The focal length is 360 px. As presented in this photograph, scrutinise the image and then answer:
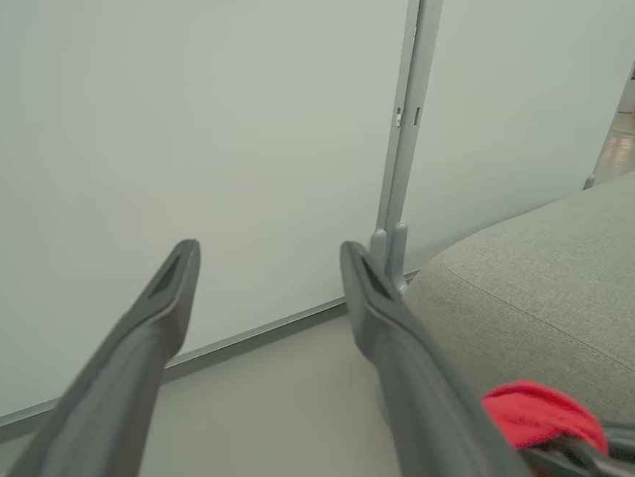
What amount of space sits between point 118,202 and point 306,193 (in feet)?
1.061

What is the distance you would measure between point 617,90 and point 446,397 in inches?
59.56

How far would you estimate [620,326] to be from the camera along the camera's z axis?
41.3 centimetres

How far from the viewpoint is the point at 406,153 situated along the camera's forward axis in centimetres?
77.1

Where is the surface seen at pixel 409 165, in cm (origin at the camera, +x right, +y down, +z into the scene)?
(19.2, -15.4, 79.0)

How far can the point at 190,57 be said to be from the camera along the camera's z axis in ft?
1.452

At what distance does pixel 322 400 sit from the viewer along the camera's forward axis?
677 millimetres

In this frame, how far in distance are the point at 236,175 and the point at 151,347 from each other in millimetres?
508

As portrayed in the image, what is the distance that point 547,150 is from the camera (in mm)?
1094

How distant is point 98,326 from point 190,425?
0.780 ft

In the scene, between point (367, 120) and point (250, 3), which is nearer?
point (250, 3)

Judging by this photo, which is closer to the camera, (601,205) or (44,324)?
(44,324)

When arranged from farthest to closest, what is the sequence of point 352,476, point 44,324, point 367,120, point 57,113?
point 367,120 > point 352,476 > point 44,324 > point 57,113

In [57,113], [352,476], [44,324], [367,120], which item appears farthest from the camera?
[367,120]

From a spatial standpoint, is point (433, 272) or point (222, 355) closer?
point (433, 272)

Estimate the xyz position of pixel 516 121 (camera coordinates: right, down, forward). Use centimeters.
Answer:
(48.5, -28.7, 94.9)

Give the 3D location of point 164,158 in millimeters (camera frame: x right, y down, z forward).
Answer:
(-214, -113, 474)

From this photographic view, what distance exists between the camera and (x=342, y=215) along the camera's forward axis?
0.733m

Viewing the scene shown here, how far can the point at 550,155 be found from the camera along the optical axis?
3.669 ft

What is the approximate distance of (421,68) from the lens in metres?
0.701

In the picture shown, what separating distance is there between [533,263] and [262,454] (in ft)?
1.598

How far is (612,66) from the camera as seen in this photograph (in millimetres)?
1118

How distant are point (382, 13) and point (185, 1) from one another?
334 millimetres
